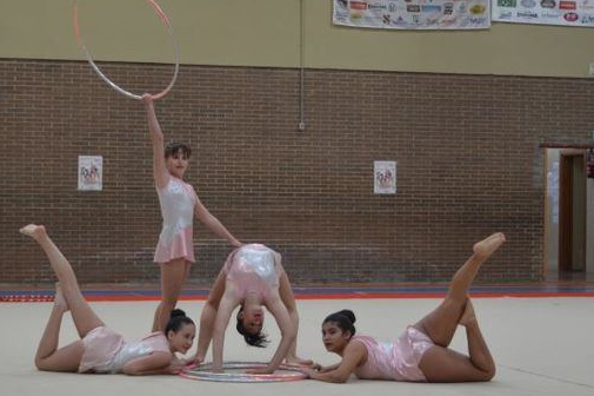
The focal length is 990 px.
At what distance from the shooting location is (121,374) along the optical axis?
6.96 m

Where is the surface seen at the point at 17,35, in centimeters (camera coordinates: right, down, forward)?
(-446, -258, 1574)

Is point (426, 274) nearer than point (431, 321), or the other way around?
point (431, 321)

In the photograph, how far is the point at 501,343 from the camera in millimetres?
9128

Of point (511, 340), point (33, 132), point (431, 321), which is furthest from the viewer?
point (33, 132)

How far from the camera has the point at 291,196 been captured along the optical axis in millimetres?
16839

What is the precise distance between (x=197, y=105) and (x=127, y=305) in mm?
4800

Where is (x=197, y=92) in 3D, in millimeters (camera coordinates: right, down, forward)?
(-1653, -1740, 16424)

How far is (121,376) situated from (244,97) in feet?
33.4

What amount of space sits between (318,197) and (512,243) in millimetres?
3700

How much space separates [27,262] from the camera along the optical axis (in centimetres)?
1578

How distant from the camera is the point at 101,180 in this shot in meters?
16.1

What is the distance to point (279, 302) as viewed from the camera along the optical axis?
7026mm

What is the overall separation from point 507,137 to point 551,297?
4022 mm

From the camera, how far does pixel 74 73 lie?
16.0 meters

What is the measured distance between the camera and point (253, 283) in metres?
7.02

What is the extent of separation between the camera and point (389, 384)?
6602 mm

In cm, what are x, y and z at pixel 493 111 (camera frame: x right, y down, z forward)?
(347, -153, 1776)

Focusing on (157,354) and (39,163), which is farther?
(39,163)

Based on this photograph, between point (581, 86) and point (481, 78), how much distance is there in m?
1.96

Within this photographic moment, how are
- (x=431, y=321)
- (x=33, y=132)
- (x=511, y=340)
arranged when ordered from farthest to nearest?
(x=33, y=132), (x=511, y=340), (x=431, y=321)

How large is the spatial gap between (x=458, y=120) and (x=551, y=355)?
9.69 meters

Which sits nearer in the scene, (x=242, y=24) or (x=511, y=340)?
(x=511, y=340)
